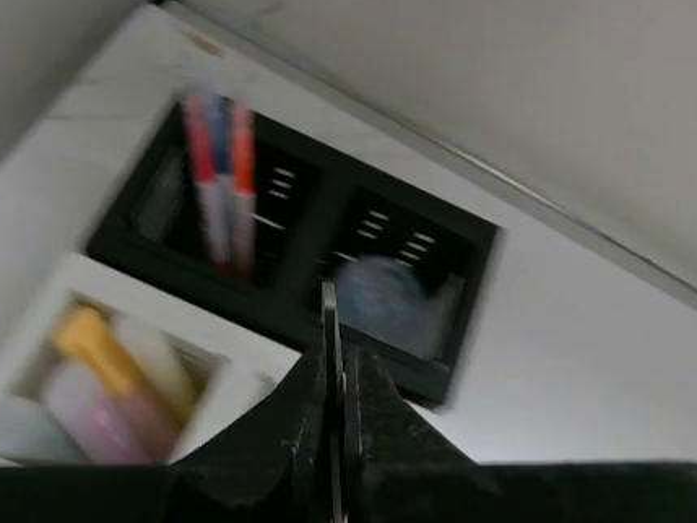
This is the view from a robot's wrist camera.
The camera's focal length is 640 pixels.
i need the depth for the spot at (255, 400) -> ~11.2 inches
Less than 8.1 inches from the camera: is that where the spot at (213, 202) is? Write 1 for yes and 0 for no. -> 0
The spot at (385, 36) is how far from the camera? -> ~19.1 inches
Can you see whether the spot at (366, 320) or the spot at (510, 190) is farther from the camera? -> the spot at (510, 190)
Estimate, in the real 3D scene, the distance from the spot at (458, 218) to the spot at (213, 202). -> ~5.2 inches
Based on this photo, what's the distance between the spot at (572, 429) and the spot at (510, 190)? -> ~7.9 inches
